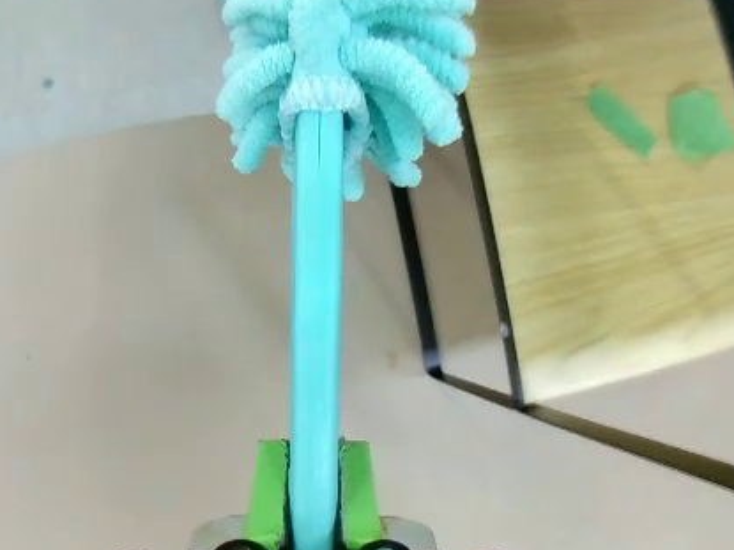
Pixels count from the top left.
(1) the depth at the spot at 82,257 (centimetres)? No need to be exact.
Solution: about 41 centimeters
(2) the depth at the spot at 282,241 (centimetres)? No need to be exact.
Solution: about 43 centimeters
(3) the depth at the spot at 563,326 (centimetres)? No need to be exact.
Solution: about 29 centimeters
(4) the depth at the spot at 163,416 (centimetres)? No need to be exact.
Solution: about 41 centimeters
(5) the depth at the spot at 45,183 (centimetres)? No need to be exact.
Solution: about 40 centimeters
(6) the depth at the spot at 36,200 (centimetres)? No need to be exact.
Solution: about 40 centimeters
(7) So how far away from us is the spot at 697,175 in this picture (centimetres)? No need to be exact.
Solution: about 31 centimeters
